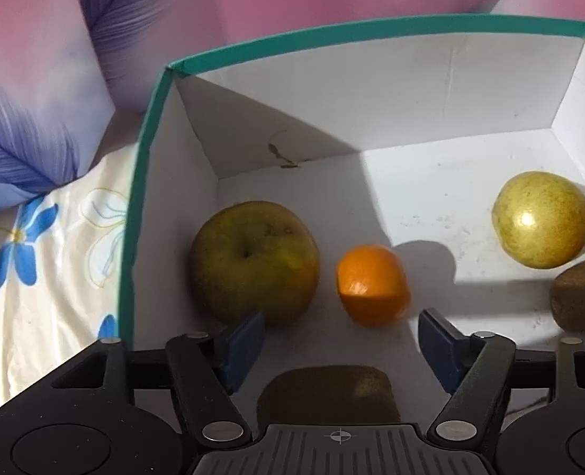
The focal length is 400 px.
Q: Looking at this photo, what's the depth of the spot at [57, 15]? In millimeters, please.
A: 220
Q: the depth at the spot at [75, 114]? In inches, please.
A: 11
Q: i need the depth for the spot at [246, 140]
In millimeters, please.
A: 263
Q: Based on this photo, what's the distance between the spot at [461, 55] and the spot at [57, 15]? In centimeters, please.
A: 29
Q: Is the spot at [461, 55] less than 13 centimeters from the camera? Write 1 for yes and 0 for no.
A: 0
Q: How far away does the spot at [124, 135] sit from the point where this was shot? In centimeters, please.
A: 34
